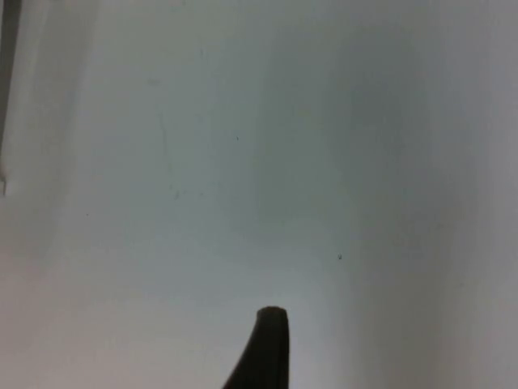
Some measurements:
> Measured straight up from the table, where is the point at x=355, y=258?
About 0 millimeters.
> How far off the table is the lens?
About 315 millimeters.
